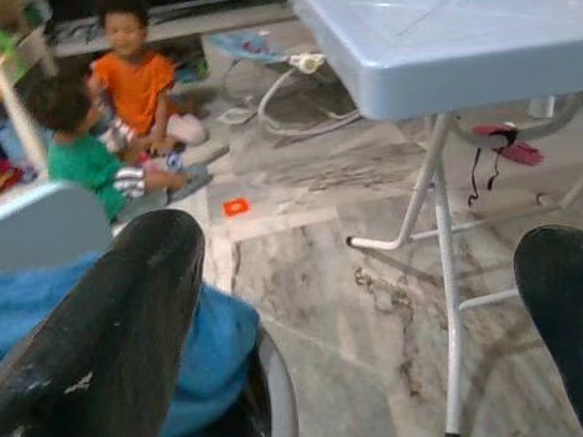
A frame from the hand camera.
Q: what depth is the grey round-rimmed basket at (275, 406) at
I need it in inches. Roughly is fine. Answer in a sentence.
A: The grey round-rimmed basket at (275, 406) lies at roughly 12 inches from the camera.
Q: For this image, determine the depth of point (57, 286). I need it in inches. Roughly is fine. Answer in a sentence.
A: Along the camera's viewing axis, point (57, 286) is 11 inches out.
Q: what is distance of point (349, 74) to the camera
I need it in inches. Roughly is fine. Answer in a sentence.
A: The depth of point (349, 74) is 16 inches.
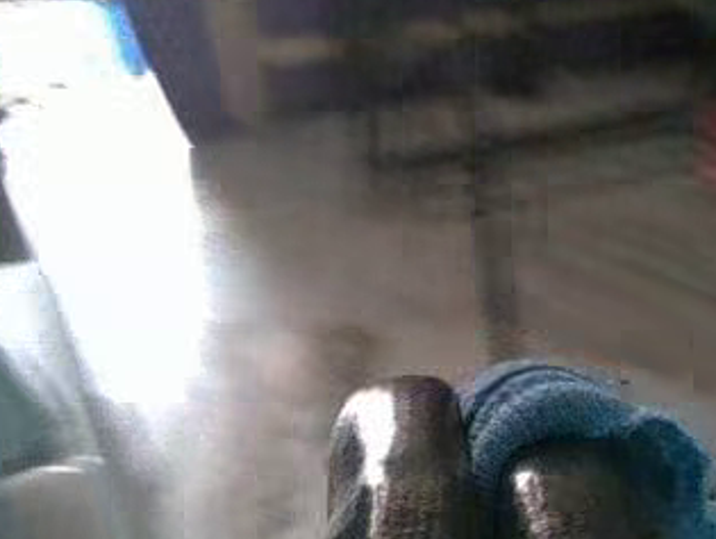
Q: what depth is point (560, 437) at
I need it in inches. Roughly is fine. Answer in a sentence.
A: Point (560, 437) lies at roughly 3 inches from the camera.
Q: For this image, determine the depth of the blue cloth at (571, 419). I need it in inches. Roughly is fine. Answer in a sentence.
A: Along the camera's viewing axis, the blue cloth at (571, 419) is 3 inches out.
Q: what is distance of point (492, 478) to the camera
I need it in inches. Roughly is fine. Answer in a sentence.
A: The depth of point (492, 478) is 3 inches.
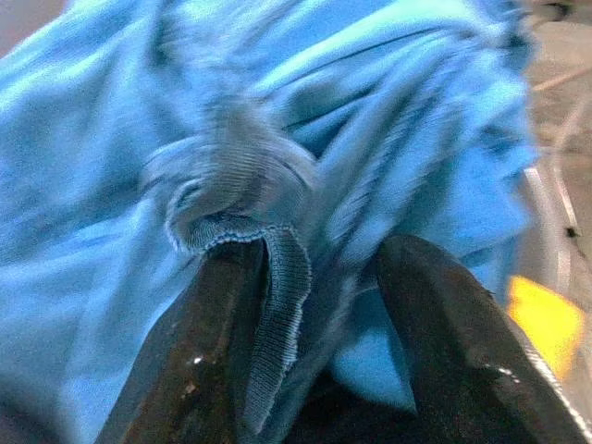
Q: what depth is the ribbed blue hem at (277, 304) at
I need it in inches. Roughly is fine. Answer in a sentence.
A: The ribbed blue hem at (277, 304) lies at roughly 4 inches from the camera.
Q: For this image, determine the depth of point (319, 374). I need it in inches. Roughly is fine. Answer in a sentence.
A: Along the camera's viewing axis, point (319, 374) is 4 inches out.
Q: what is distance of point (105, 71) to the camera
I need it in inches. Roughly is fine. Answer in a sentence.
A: The depth of point (105, 71) is 4 inches.
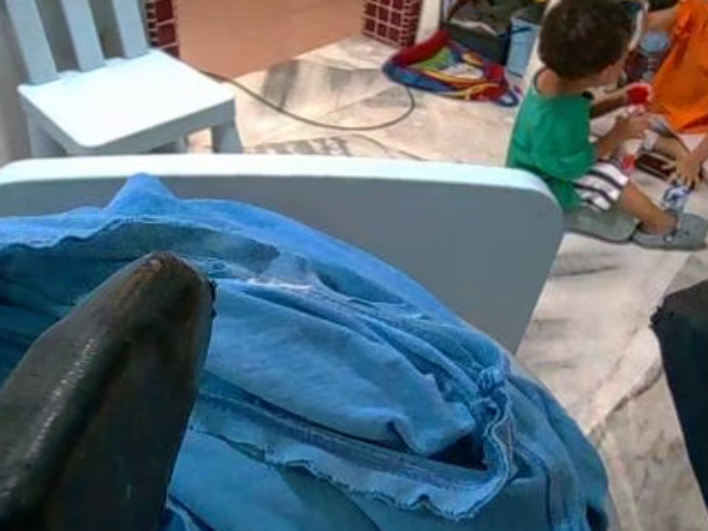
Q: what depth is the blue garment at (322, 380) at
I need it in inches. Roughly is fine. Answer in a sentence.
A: The blue garment at (322, 380) lies at roughly 8 inches from the camera.
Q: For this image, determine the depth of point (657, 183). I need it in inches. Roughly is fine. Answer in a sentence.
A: Along the camera's viewing axis, point (657, 183) is 61 inches out.
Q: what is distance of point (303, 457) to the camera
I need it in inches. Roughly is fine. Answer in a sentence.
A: The depth of point (303, 457) is 8 inches.
